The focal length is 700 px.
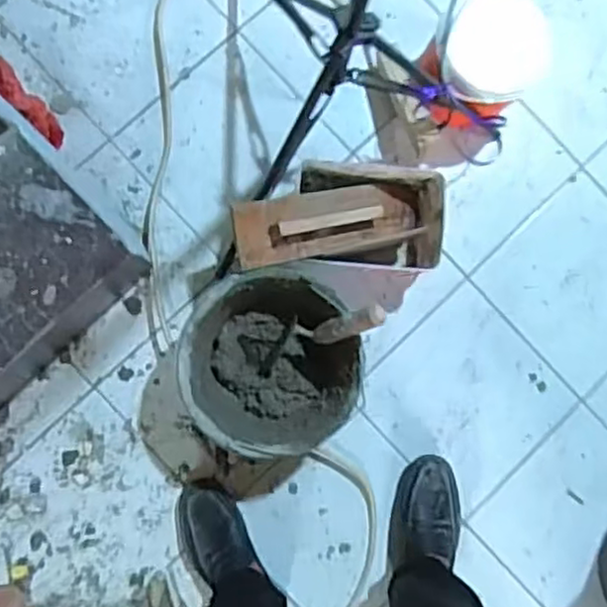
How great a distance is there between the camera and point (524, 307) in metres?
1.246

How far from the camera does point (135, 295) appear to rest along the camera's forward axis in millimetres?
1218

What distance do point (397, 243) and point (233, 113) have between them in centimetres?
37.2

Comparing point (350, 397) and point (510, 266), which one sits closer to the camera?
point (350, 397)

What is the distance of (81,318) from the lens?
118.5 cm

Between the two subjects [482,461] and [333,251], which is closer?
[333,251]

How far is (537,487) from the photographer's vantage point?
49.07 inches

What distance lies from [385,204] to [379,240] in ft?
0.205

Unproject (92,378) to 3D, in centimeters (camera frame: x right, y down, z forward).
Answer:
(-35.6, 12.6, 119.8)

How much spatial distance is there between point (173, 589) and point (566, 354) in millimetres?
784

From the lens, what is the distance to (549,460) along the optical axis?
1.246 m

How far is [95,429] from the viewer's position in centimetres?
119.1

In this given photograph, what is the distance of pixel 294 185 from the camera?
117.9 cm

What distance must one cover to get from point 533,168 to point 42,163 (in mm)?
832

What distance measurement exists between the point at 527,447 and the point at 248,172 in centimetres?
69.3

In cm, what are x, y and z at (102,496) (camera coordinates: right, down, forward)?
(-33.3, 32.0, 118.8)

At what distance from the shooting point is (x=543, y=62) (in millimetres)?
1234

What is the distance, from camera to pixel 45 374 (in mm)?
1184

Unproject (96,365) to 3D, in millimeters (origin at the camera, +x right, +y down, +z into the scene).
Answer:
(-351, 105, 1202)

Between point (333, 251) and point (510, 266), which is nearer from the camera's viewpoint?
point (333, 251)

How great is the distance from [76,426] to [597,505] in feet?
2.987
